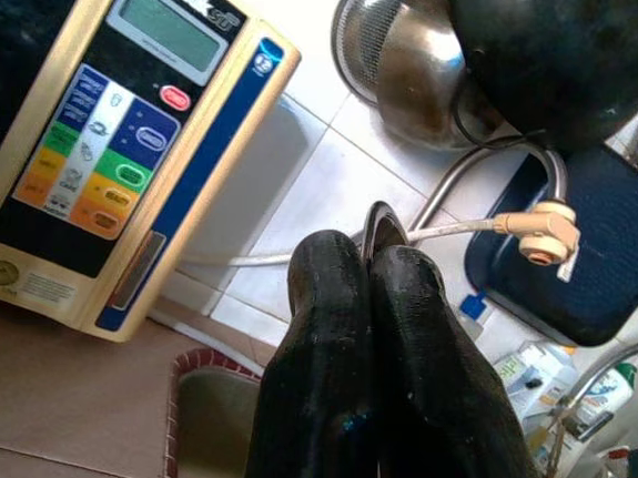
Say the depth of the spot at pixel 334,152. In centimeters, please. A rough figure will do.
54 centimeters, roughly.
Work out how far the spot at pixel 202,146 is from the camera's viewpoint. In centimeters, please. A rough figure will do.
Approximately 32 centimeters.
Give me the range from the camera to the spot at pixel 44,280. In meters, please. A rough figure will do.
About 0.31 meters.
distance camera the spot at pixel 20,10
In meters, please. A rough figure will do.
The camera is 0.26 meters from the spot at pixel 20,10.
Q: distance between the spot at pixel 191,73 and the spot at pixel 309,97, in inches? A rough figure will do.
It's about 9 inches.
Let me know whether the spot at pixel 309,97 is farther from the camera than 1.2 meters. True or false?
False
